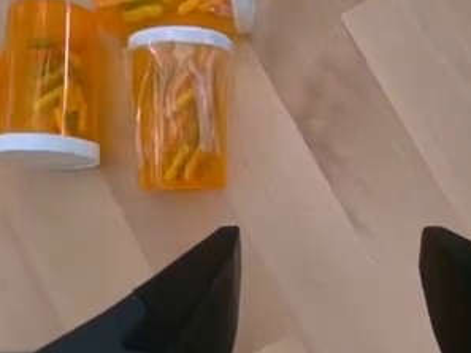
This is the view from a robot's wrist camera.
camera to the orange bottle at [179, 54] distance pls
(in inches) No need to be exact. Reply in plain English.

Measured from the camera, the orange bottle at [179, 54] is 8 inches away.

